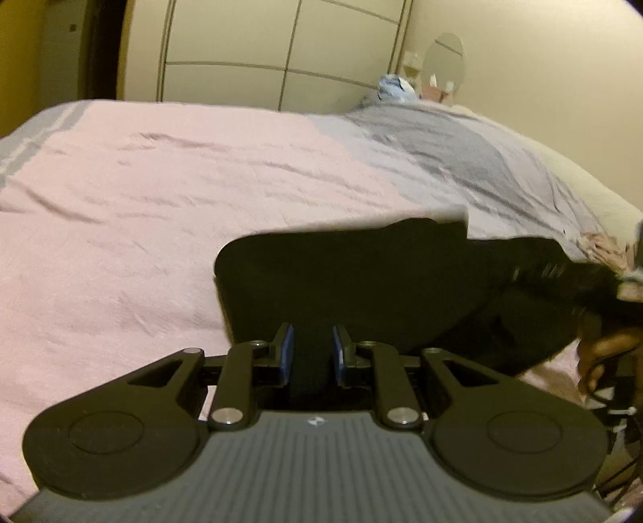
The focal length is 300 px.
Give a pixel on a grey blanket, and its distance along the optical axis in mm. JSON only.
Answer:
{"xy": [462, 160], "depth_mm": 846}

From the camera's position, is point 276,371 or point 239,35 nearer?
point 276,371

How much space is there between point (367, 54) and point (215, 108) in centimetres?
161.2

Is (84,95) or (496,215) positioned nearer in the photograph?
(496,215)

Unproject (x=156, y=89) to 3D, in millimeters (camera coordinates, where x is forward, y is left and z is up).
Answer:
(1564, 1080, 1147)

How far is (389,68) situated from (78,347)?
2583mm

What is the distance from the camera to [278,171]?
56.0 cm

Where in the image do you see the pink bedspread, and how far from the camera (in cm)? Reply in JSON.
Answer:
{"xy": [161, 201], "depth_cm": 39.0}

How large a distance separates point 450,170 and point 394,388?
897 mm

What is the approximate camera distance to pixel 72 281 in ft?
0.720

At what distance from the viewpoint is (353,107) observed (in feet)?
6.968

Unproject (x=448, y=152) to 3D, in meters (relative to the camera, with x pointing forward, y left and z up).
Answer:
(0.876, -0.430, 0.355)

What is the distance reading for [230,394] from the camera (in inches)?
2.72

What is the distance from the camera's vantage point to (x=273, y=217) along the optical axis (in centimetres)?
41.7

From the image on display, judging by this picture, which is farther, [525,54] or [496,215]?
[525,54]

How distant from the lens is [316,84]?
1.943 m

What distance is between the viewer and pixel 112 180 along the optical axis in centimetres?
41.4

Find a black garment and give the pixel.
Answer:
(361, 281)

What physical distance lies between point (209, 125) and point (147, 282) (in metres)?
0.650

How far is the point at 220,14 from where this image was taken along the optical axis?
1409mm
